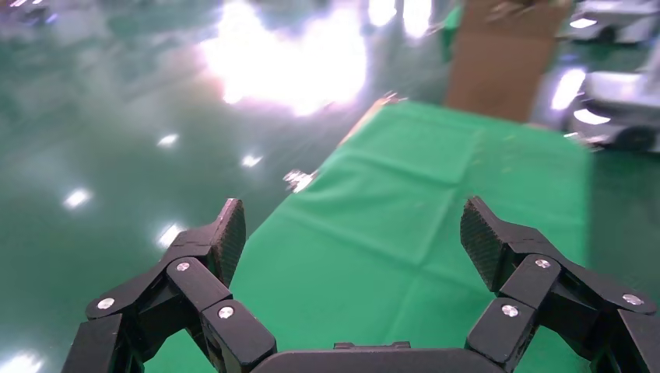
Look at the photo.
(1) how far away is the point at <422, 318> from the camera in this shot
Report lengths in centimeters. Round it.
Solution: 55 centimeters
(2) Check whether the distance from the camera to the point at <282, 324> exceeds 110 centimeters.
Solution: no
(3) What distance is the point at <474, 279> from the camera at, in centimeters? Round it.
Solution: 60 centimeters
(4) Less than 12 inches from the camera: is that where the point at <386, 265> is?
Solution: no
